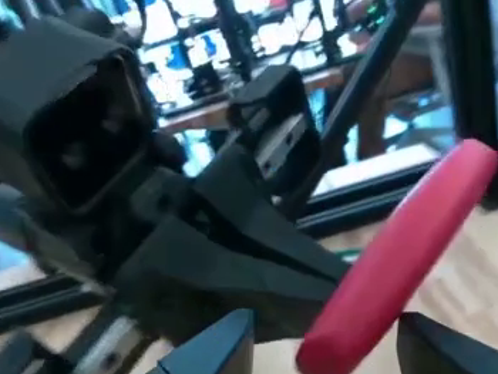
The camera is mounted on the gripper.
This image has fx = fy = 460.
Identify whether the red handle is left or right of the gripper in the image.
right
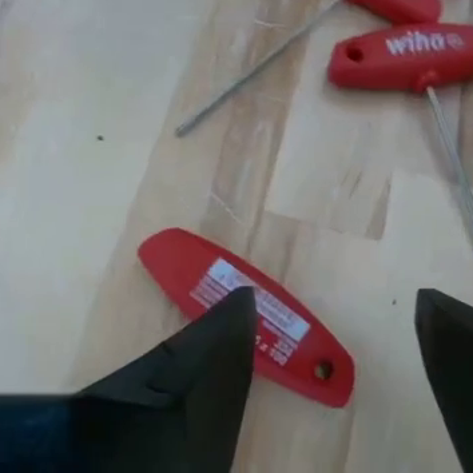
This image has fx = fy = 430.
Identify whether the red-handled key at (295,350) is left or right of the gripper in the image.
left
